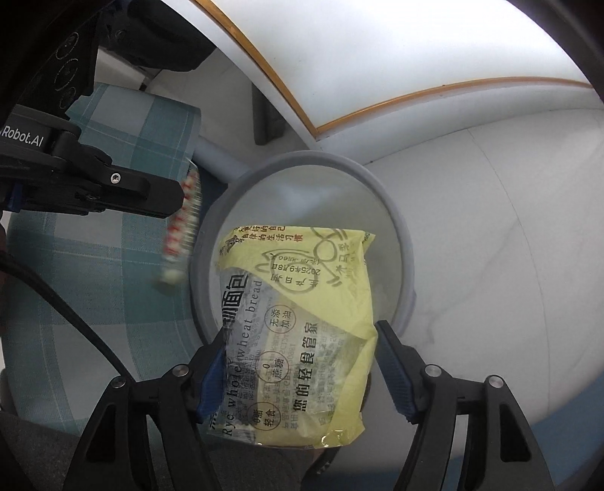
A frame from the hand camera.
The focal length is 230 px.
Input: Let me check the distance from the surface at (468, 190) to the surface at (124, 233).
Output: 48.3 cm
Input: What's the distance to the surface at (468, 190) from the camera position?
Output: 31.5 cm
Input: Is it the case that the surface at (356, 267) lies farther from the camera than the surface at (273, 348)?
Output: yes
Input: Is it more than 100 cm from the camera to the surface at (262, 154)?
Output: no
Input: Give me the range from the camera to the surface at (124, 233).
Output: 17.4 cm
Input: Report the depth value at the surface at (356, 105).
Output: 25.7 cm
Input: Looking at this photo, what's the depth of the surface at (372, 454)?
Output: 31.5 cm
